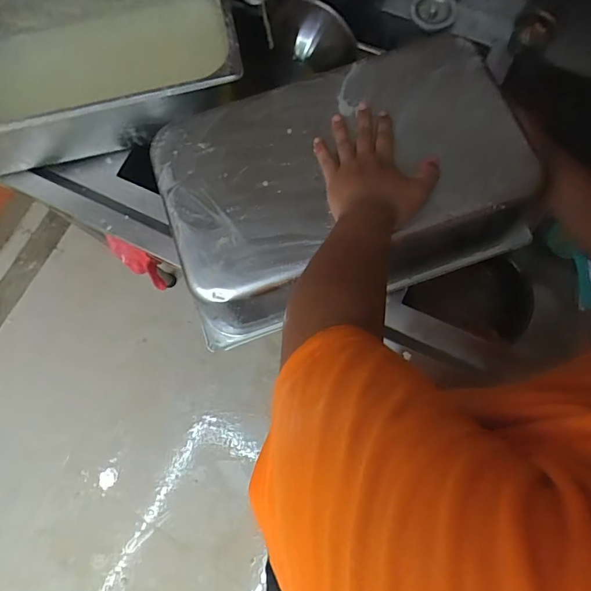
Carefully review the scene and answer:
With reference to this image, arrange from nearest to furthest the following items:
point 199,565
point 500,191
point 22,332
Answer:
point 500,191 < point 199,565 < point 22,332

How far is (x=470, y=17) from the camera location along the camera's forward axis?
76.4 cm

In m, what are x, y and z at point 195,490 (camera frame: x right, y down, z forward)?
(-0.319, 0.626, 1.397)

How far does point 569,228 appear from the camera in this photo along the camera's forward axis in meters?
0.877

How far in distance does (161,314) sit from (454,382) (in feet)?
3.865

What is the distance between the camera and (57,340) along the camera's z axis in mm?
1575

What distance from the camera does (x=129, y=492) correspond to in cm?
143.1

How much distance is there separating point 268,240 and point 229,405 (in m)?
1.087

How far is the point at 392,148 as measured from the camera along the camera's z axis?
1.789ft

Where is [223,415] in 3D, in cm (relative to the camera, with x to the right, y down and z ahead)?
(-23.2, 38.7, 139.9)

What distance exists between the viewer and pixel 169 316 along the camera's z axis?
5.154 ft

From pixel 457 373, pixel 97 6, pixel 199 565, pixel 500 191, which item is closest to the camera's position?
pixel 500 191

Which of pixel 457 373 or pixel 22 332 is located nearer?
pixel 457 373

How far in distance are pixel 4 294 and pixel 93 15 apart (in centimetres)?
120.7

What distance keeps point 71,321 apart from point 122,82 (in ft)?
3.175

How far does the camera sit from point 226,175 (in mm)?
562

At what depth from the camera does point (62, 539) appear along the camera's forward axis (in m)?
1.410

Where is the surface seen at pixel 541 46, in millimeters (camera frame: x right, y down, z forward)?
(427, -432, 754)

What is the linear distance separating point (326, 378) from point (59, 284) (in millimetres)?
1647

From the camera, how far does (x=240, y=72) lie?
61.2 centimetres

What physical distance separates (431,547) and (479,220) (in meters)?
0.511

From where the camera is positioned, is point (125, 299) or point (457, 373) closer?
point (457, 373)

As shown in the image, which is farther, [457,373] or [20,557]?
[20,557]
